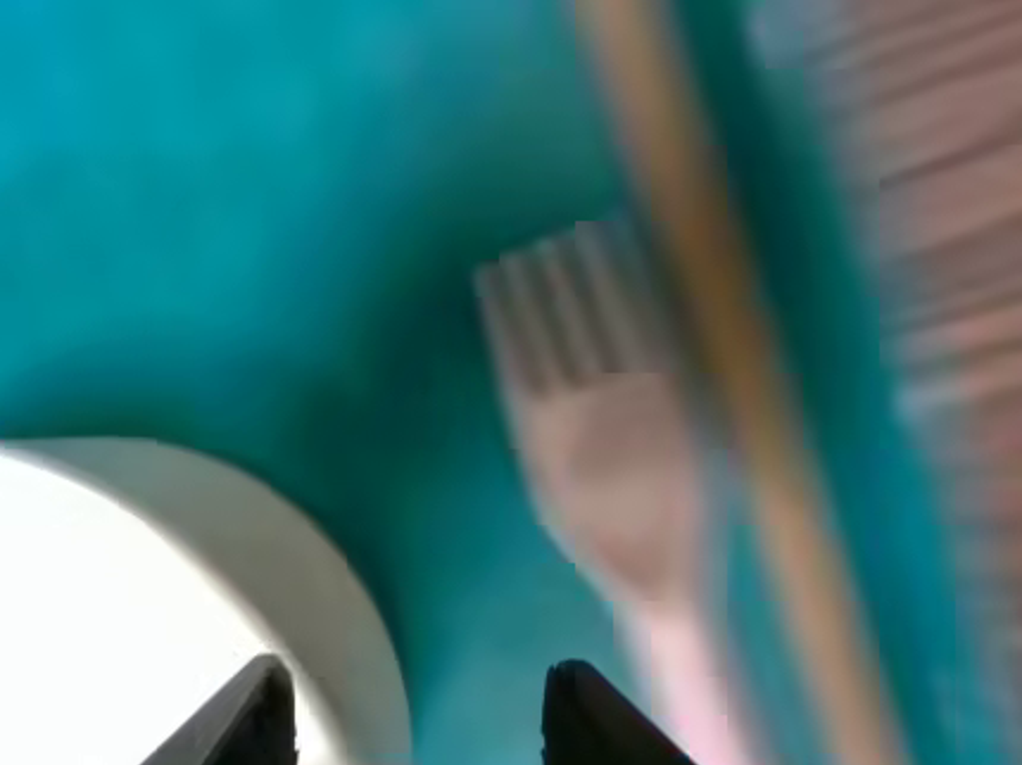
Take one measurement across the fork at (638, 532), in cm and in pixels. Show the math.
Actual size ≈ 2.3 cm
Opposite edges: (561, 550), (705, 517)
Apparent size = √((705 − 561)² + (550 − 517)²) = 148 px
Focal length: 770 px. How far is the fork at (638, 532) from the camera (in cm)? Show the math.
Distance = focal length × actual size / apparent size = 770 × 2.3 / 148 = 12.0 cm
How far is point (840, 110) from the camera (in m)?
0.10
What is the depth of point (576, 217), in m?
0.11
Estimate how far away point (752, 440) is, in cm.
11.4
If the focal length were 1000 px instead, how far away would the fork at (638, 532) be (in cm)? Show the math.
Distance = focal length × actual size / apparent size = 1000 × 2.3 / 148 = 15.5 cm
